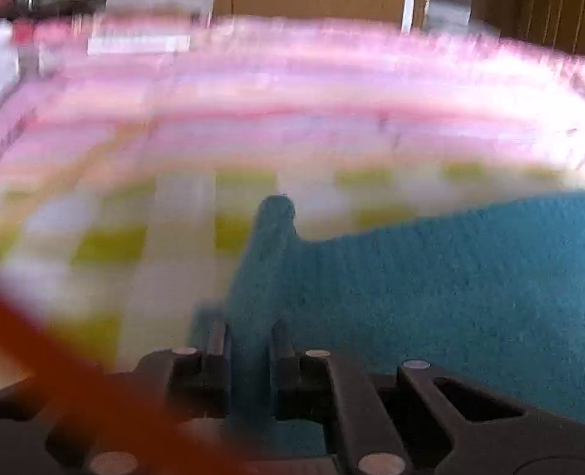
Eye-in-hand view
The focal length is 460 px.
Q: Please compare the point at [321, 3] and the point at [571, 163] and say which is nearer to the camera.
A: The point at [571, 163].
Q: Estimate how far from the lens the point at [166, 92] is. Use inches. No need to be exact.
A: 25 inches.
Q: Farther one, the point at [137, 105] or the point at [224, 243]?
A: The point at [137, 105].
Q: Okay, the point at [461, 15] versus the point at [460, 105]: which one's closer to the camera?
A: The point at [460, 105].
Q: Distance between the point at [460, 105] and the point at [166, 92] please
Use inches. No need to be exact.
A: 17 inches.
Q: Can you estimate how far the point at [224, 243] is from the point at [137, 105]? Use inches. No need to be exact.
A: 14 inches.
